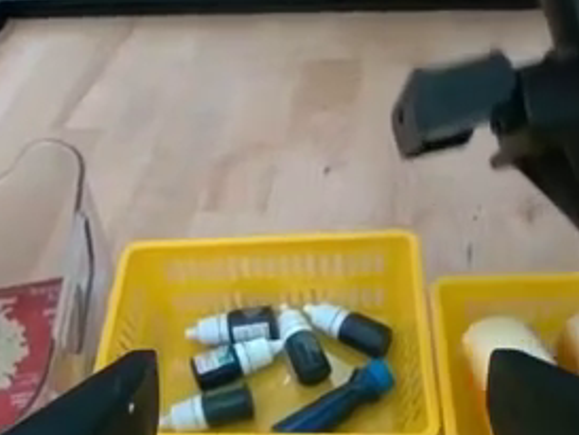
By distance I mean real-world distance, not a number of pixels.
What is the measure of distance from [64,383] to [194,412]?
2.61 inches

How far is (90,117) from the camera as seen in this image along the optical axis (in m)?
0.538

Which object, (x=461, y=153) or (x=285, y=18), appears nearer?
(x=461, y=153)

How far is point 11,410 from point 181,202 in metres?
0.188

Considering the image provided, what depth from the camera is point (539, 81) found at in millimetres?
228

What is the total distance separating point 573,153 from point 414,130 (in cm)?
5.2

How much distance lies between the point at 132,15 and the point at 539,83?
0.485m

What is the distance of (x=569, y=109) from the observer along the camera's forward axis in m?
0.224

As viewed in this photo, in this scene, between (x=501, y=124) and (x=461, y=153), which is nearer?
(x=501, y=124)

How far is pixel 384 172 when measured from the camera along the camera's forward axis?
462mm

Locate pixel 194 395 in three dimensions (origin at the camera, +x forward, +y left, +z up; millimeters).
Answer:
(359, 51, -95)

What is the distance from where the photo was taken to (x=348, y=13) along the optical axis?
1.951ft

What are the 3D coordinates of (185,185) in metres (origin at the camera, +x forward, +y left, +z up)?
(0.475, 0.072, 0.022)

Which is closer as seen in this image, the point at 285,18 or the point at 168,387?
the point at 168,387

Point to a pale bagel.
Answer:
(482,334)

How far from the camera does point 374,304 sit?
37.1cm

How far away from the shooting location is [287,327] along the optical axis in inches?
14.32

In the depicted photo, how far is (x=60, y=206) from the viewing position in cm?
47.2
